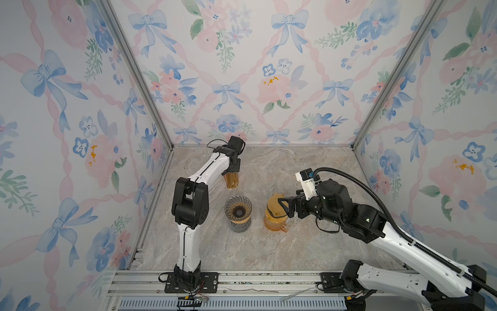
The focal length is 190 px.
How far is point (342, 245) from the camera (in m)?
0.853
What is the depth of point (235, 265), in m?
0.801
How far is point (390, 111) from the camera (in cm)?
97.8
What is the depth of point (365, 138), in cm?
119.4
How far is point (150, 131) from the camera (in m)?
1.065
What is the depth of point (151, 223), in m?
0.931
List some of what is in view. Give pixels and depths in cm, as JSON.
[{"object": "orange glass carafe", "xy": [276, 226], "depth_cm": 90.0}]
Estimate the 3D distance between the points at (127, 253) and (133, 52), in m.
0.886
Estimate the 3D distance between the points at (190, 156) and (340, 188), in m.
0.936
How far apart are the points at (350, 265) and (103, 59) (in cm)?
117.2
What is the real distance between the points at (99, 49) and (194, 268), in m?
0.846
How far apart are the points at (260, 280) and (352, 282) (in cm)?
33.5
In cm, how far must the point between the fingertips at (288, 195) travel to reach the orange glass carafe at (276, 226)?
27.4
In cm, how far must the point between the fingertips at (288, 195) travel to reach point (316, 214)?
13.9
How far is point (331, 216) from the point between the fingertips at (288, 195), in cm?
18.9
